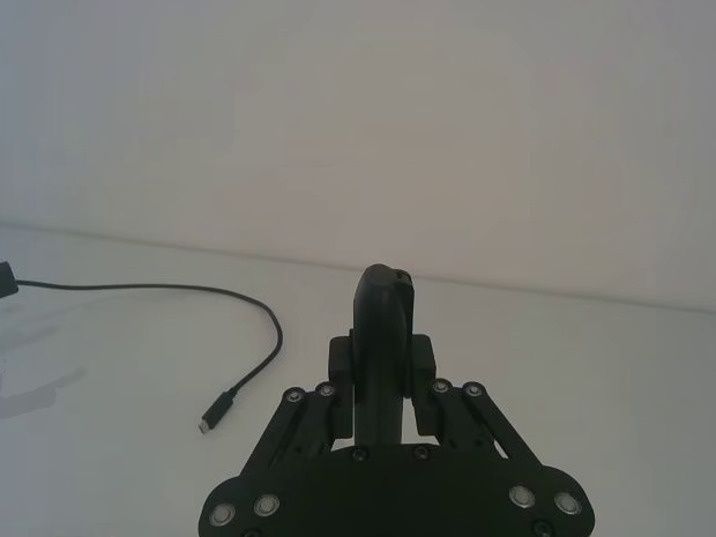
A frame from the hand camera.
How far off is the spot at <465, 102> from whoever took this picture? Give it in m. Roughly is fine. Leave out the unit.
0.47
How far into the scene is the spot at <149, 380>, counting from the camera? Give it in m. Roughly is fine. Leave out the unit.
0.35
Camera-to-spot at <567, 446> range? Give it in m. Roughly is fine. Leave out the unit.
0.31
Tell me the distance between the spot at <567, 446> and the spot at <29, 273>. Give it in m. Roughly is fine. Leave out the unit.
0.58
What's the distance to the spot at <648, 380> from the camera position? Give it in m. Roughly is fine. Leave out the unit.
0.37
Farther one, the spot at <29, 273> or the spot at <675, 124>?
spot at <29, 273>
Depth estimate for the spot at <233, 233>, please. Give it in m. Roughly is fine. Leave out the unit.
0.61
